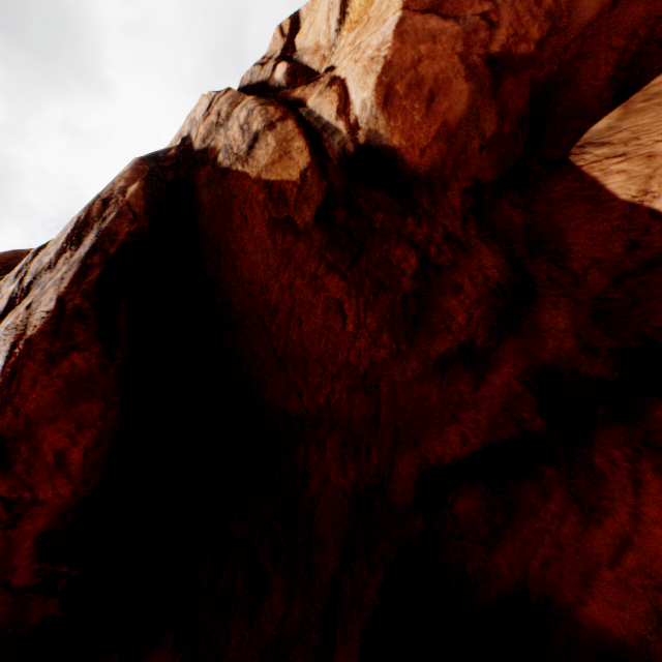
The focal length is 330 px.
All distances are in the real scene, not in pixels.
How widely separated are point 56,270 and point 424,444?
16.5ft

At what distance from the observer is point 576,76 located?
11.3ft

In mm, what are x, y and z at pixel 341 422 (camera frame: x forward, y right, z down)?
(3568, 117, 987)

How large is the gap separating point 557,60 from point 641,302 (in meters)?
2.85

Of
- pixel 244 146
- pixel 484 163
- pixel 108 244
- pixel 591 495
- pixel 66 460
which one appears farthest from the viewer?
pixel 244 146

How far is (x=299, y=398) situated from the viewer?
12.1ft

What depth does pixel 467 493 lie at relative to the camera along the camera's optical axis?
2721 mm

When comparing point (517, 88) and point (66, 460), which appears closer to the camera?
point (66, 460)

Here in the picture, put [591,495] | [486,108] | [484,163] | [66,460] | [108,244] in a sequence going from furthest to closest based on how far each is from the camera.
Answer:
[108,244]
[484,163]
[486,108]
[66,460]
[591,495]

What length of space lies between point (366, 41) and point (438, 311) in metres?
3.41

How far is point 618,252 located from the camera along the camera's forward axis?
283cm

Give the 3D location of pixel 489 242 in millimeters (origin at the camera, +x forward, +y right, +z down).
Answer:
(3453, 1656, -923)

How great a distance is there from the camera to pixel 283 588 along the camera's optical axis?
3.36m

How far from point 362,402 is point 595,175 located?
3.04 m

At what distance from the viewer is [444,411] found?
316cm

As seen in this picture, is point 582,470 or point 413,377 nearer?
point 582,470

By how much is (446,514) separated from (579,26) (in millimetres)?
5135

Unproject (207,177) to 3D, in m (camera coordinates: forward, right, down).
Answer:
(4.85, -1.81, -2.25)

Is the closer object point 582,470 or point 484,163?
point 582,470

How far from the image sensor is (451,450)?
2971 mm

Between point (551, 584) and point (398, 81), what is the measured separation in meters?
4.54

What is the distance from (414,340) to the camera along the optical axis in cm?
349

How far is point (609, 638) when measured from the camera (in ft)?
6.01
